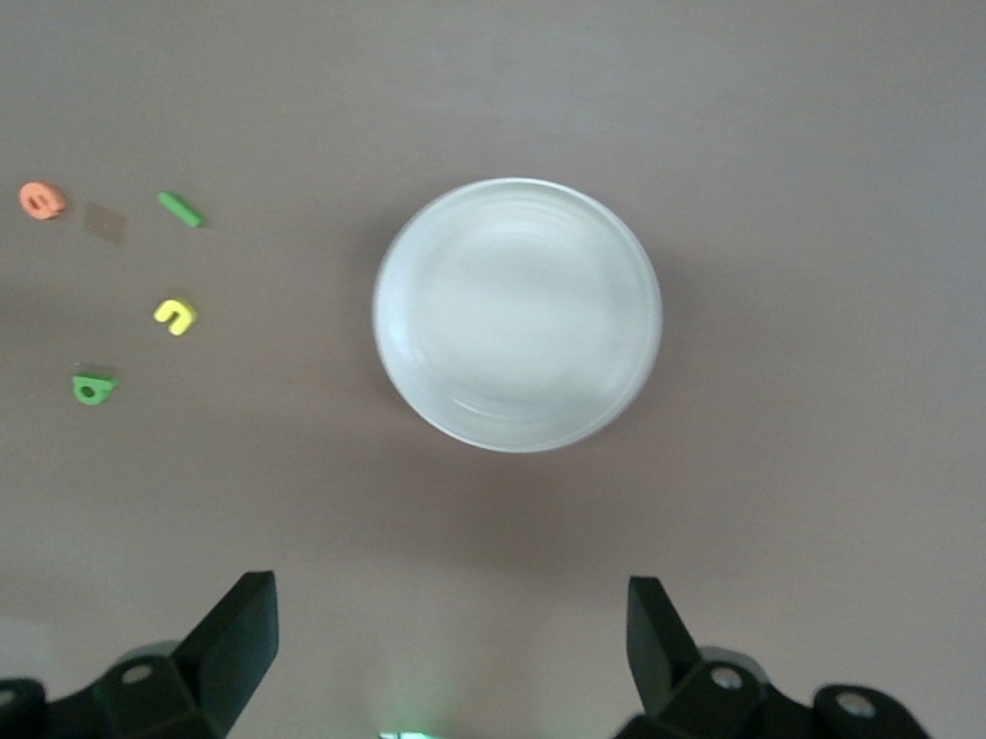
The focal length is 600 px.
viewer distance to the beige plate near (518, 314) - 17.1 in.
the beige plate near (518, 314) L-R distance from jaws - 1.1 in to the right.
